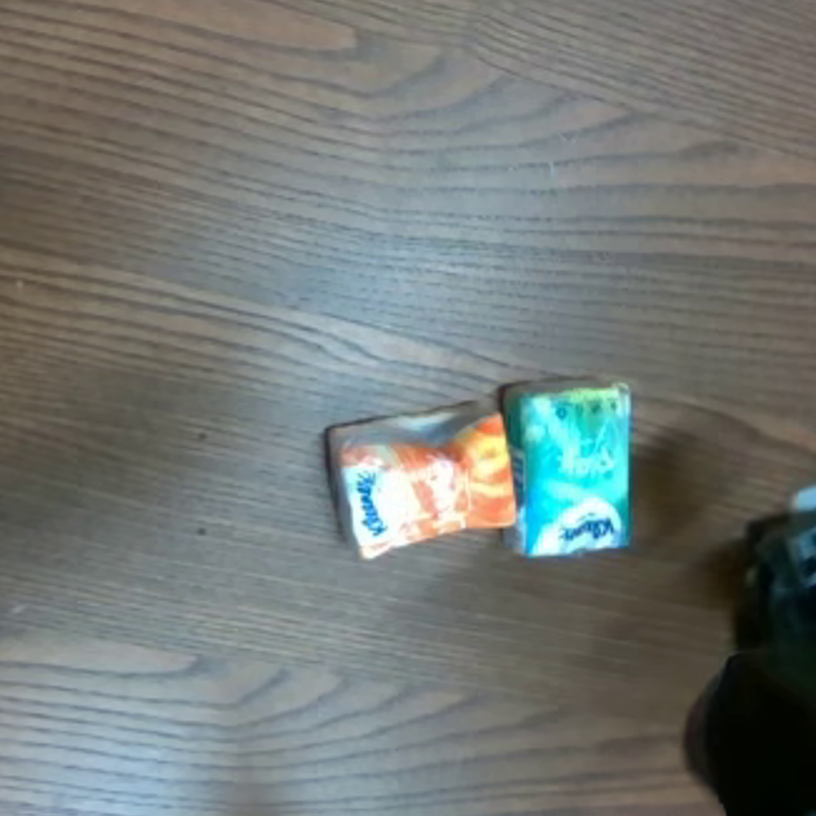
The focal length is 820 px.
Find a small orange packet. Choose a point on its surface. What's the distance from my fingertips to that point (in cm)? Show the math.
Where the fingertips would meet: at (314, 687), depth ~ 9.5 cm
Small orange packet: at (421, 464), depth ~ 34.1 cm
Ahead = object depth - fingertip depth = 34.1 - 9.5 = 24.6 cm
Right of the fingertips ~ 4.3 cm
Down from the fingertips ~ -0.7 cm
Straight-line distance = sqrt(ahead**2 + right**2 + down**2) = sqrt(24.6**2 + 4.3**2 + (-0.7)**2) = 25.0 cm
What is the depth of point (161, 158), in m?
0.34
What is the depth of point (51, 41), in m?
0.33
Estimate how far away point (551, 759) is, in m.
0.40
